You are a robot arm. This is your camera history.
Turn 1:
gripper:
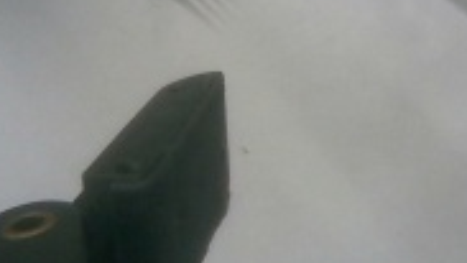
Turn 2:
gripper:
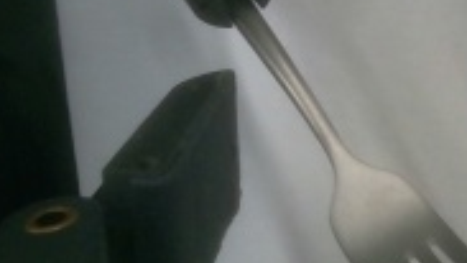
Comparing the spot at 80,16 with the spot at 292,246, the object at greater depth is the spot at 80,16.
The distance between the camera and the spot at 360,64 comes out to 0.199 m.
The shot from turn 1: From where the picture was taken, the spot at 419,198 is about 0.204 m away.
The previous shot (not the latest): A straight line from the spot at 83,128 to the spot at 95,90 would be 0.018 m long.
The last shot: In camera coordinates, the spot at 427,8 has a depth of 0.201 m.
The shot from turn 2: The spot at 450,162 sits 0.180 m from the camera.
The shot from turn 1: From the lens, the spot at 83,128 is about 0.248 m away.
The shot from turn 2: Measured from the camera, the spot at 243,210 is 0.189 m away.
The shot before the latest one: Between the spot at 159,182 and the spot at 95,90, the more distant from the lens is the spot at 95,90.
